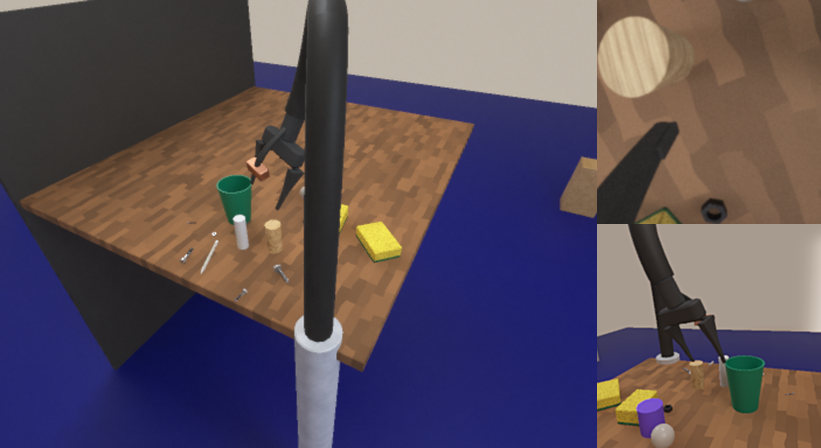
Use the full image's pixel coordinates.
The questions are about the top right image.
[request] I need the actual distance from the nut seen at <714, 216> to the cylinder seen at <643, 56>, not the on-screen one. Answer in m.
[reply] They're about 0.149 m apart.
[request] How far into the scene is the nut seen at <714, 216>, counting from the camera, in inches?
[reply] 8.0 in, roughly.
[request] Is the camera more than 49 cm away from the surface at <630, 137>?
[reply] no
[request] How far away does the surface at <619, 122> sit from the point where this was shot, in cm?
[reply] About 19.9 cm from the camera.
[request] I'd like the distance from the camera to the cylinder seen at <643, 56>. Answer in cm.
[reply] Roughly 11.2 cm.
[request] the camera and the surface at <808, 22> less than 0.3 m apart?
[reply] yes
